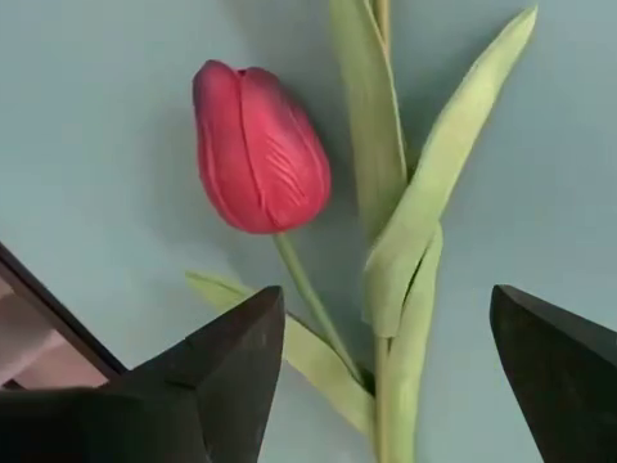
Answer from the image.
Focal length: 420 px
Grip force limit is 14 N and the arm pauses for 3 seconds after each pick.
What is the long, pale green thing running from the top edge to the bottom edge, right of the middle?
It is a plant stem with long leaves.
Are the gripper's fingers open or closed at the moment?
The gripper's fingers are open.
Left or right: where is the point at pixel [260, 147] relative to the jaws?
left
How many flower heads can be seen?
Just one.
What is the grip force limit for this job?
14 N
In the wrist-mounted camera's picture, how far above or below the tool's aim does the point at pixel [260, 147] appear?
3.9 centimeters up
